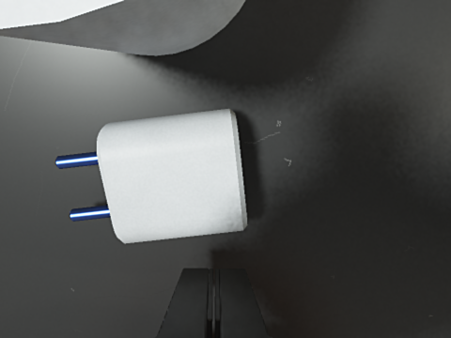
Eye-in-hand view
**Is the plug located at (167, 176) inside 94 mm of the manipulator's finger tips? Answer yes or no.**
yes

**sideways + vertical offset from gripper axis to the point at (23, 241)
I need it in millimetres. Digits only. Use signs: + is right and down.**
-74, -12

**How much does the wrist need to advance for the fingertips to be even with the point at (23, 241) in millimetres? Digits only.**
22

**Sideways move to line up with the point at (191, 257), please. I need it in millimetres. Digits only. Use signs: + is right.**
-9

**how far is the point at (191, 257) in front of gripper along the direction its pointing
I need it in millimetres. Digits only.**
23

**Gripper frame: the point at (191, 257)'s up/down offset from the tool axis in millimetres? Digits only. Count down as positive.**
-5

